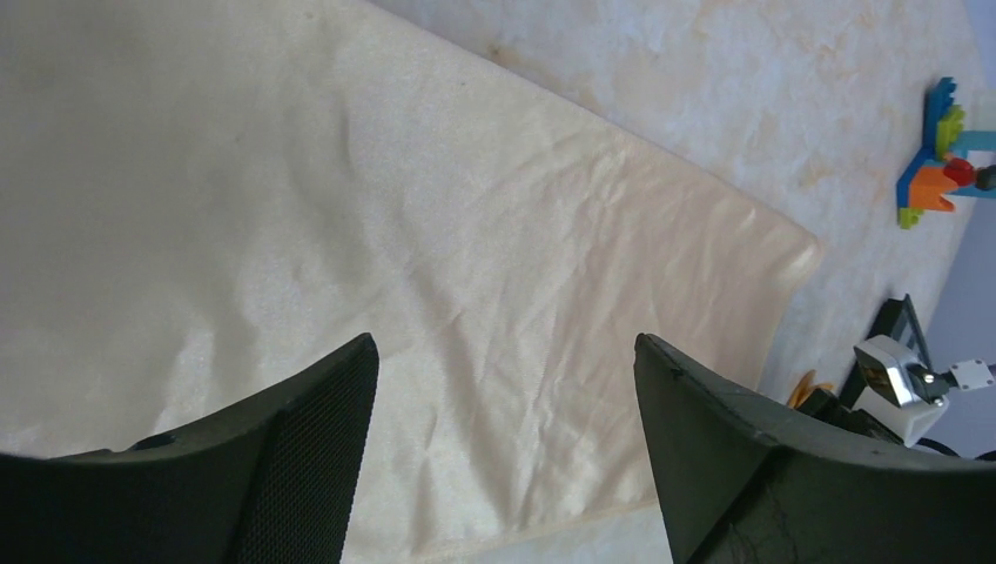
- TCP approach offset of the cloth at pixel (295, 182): 6.2 cm
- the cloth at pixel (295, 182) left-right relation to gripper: Left
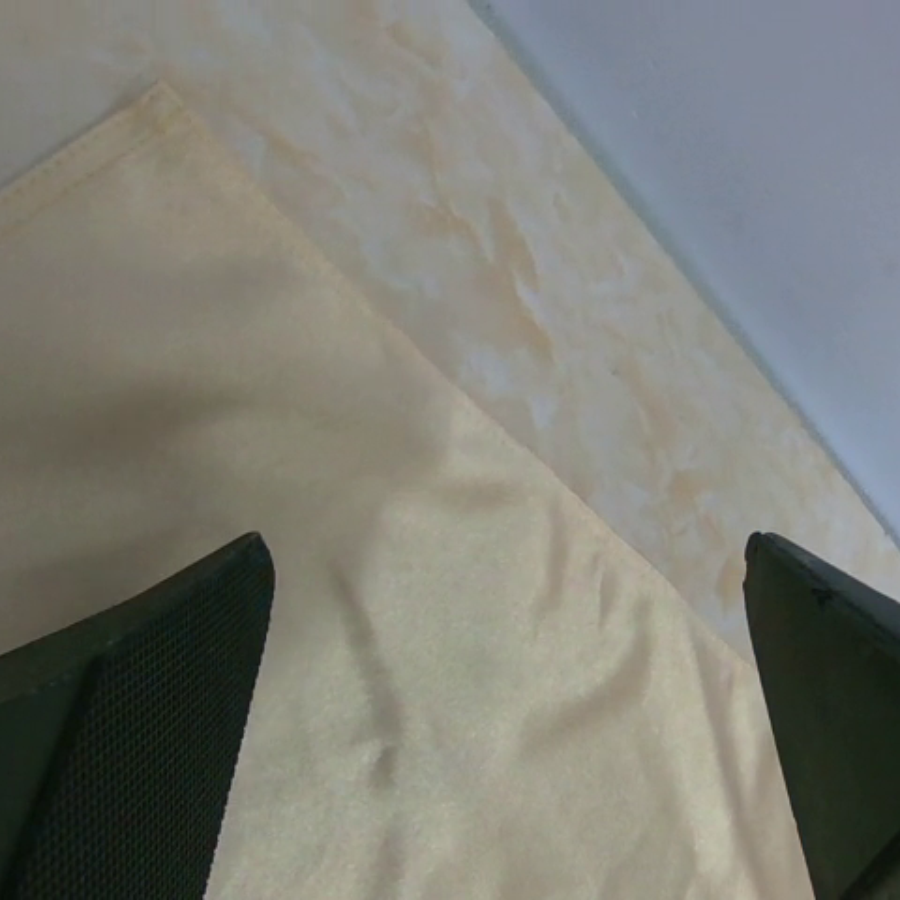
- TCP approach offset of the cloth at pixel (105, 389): 2.6 cm
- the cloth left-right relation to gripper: Left
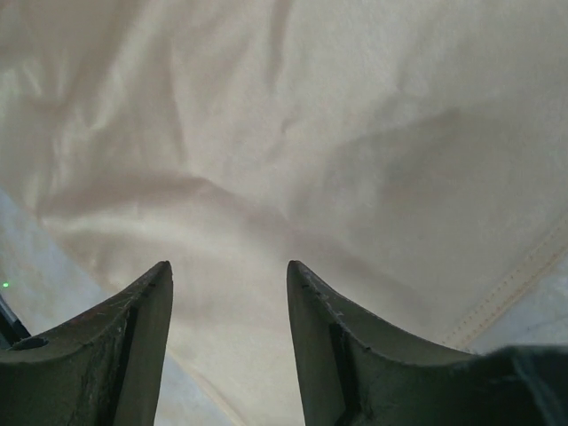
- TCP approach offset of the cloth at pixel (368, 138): 4.1 cm
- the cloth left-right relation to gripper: Right
